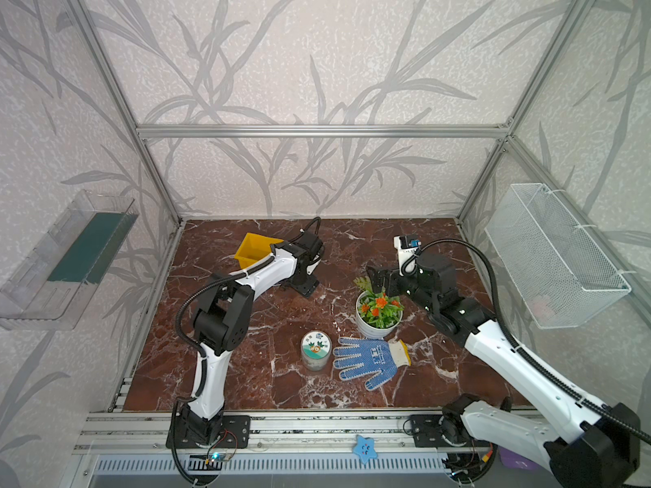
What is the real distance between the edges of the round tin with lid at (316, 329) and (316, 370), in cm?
11.0
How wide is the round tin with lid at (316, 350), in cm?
8.4
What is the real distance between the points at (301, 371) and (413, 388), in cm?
31.1
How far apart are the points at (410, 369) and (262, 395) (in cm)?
42.3
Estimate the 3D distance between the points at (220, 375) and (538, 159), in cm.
103.5
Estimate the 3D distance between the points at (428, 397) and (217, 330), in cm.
61.8
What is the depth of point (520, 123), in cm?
93.1
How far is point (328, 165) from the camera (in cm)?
109.6
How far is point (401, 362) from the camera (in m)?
0.86
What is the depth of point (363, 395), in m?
0.81
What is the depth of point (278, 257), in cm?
67.9
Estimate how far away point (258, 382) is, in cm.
83.4
